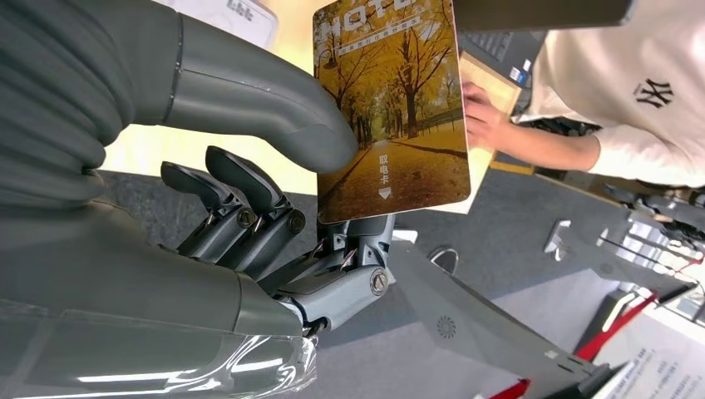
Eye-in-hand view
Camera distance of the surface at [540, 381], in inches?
47.2 in.
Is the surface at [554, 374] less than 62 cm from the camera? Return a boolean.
False
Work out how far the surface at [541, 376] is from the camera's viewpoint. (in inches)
47.2 in.
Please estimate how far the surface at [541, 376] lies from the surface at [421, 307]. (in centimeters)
54.9 cm.
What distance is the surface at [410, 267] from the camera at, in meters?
1.728 m.
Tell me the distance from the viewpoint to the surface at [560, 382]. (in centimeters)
115.8 cm.
